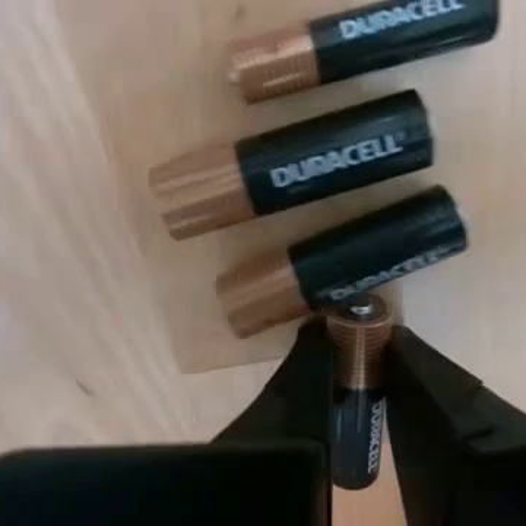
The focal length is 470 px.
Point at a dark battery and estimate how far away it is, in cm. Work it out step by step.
Position in the image: (301, 278)
Endpoints: (225, 308), (459, 216)
Apparent size = sqrt((459 - 225)**2 + (308 - 216)**2) = 251 px
Physical size ~ 4.1 cm
Depth = focal length * physical size / apparent size = 470 * 4.1 / 251 = 7.7 cm
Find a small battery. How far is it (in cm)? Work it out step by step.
Position in the image: (230, 183)
Endpoints: (158, 204), (428, 125)
Apparent size = sqrt((428 - 158)**2 + (204 - 125)**2) = 281 px
Physical size ~ 4.2 cm
Depth = focal length * physical size / apparent size = 470 * 4.2 / 281 = 7.0 cm
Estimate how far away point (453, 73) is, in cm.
7.0
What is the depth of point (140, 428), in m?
0.10
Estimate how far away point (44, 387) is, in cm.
9.0
